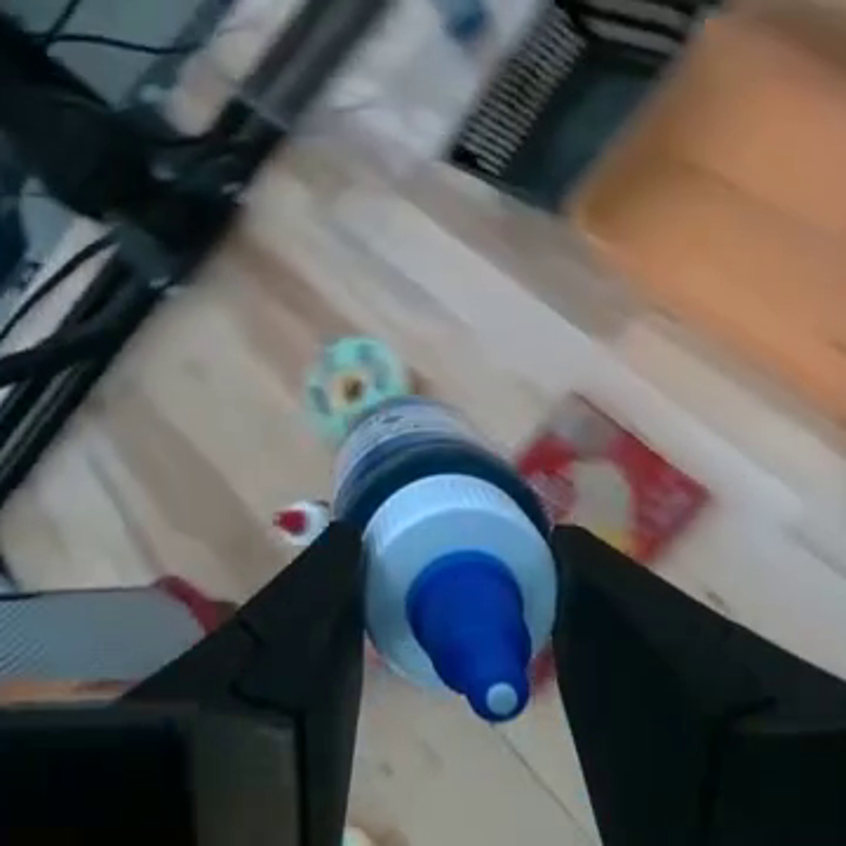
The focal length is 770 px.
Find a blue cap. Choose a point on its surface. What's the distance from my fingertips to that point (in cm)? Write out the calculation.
Where the fingertips would meet: at (461, 556), depth ≈ 10.9 cm
Blue cap: at (466, 619), depth ≈ 8.7 cm
Forward = object depth - fingertip depth = 8.7 - 10.9 = -2.2 cm
Right of the fingertips ≈ -0.2 cm
Down from the fingertips ≈ 0.3 cm
Straight-line distance = sqrt(forward^2 + right^2 + down^2) = sqrt((-2.2)^2 + (-0.2)^2 + 0.3^2) = 2.2 cm
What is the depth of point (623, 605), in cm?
7.8
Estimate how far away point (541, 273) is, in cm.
53.4
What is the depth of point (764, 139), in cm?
48.0
